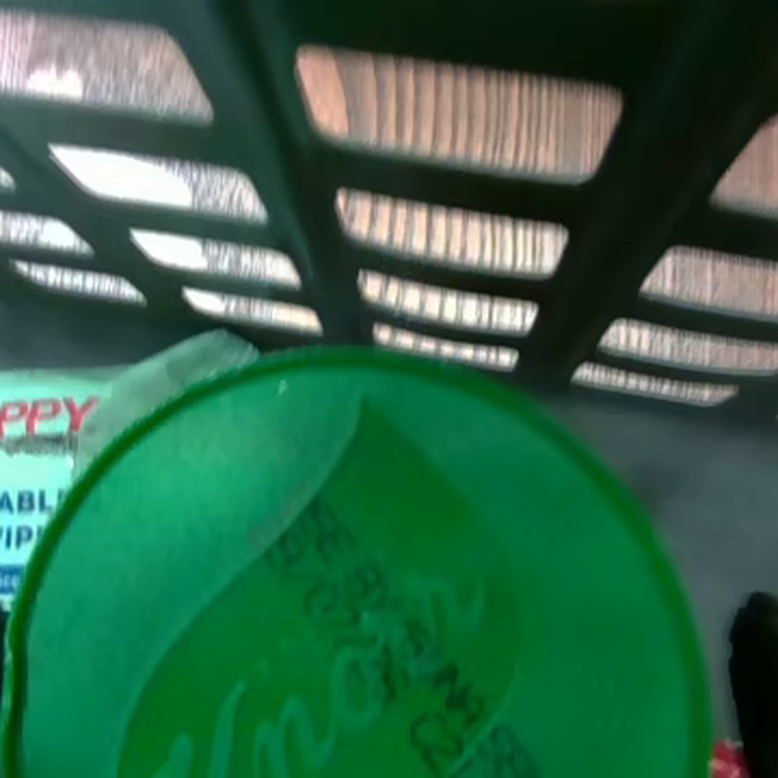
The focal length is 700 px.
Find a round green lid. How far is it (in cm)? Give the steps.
Position in the image: (349, 586)
Endpoints: (31, 564), (666, 564)
Span in the image = 666 - 31 = 635 px
True span: about 6.2 cm
Depth = focal length * true span / span in the image = 700 * 6.2 / 635 = 6.8 cm
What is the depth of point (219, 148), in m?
0.073
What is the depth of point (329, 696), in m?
0.065
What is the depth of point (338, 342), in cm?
13.7
